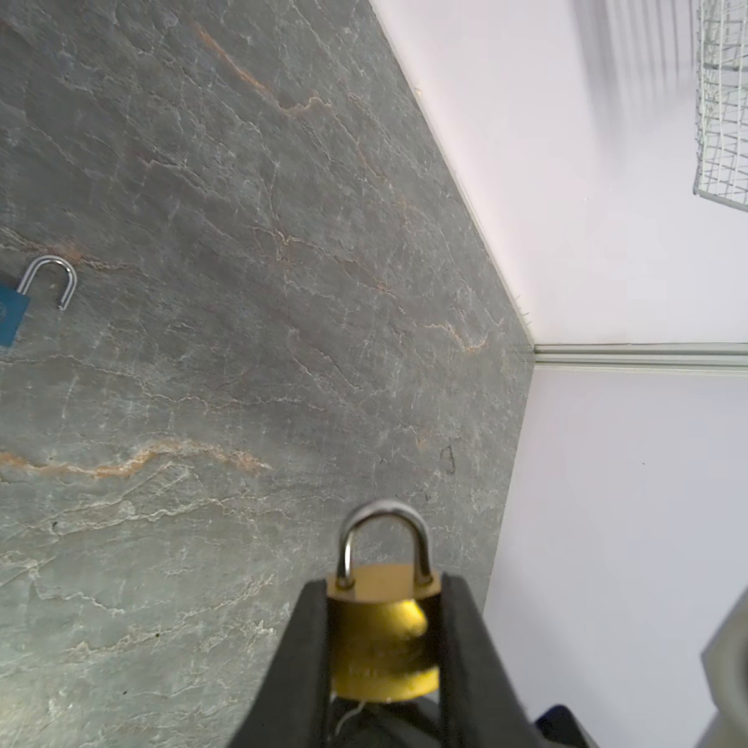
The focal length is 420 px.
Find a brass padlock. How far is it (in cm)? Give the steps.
Position in the image: (382, 606)
Edges: (328, 600), (439, 600)
Apparent size = 439 − 328 = 111 px
True size ≈ 2.2 cm
Distance from the camera = focal length × true size / apparent size = 420 × 2.2 / 111 = 8.3 cm
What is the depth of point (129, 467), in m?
0.248
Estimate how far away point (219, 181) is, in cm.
28.9
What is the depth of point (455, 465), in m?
0.572
